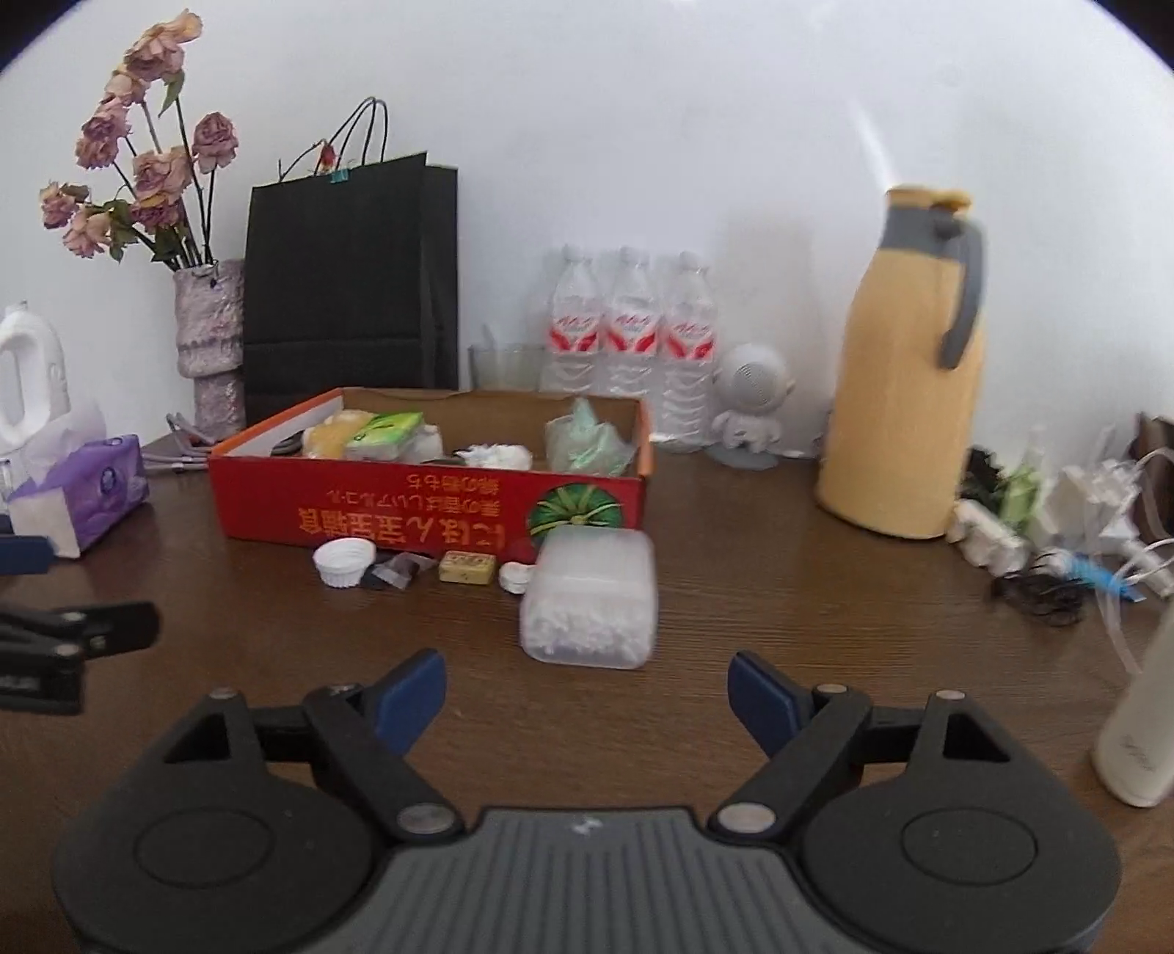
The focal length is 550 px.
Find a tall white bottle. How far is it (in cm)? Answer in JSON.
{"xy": [577, 303], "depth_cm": 54.6}
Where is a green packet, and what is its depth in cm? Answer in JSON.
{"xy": [385, 435], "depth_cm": 41.4}
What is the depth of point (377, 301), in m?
0.501
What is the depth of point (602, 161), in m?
0.514
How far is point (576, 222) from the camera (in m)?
0.549
